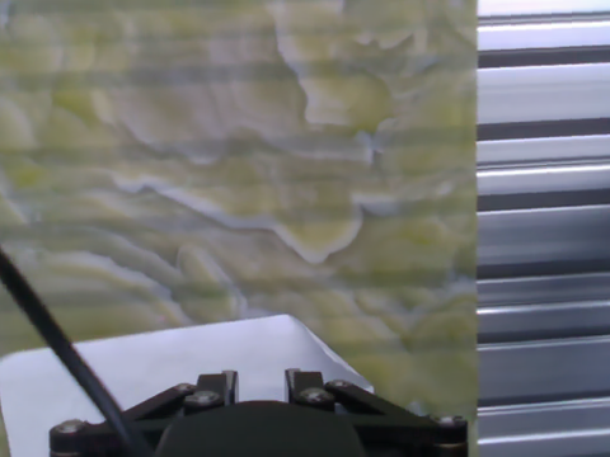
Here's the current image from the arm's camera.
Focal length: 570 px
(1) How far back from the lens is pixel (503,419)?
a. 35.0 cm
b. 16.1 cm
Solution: a
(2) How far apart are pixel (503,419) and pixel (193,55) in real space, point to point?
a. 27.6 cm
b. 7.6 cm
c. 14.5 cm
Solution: a
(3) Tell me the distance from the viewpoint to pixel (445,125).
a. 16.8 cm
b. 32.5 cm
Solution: b
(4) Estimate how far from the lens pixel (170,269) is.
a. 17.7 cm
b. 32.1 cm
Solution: b
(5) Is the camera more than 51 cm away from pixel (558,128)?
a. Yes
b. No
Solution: b
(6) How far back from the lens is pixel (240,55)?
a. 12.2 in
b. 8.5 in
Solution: a
